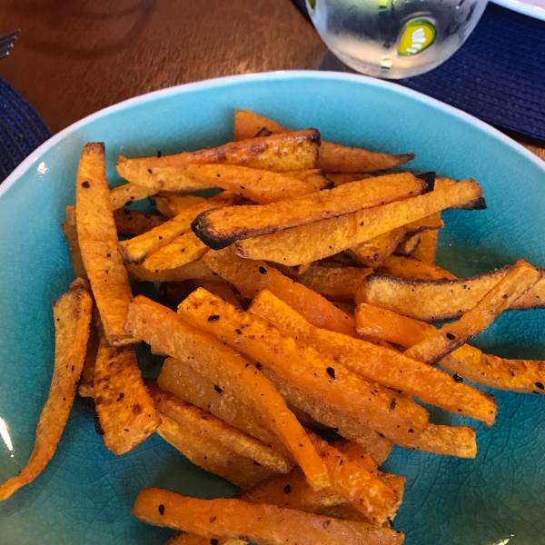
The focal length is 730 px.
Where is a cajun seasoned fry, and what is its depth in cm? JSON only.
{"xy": [305, 367], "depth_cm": 24.0}
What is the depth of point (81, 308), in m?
0.27
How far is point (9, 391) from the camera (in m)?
0.28
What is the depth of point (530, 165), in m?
0.32
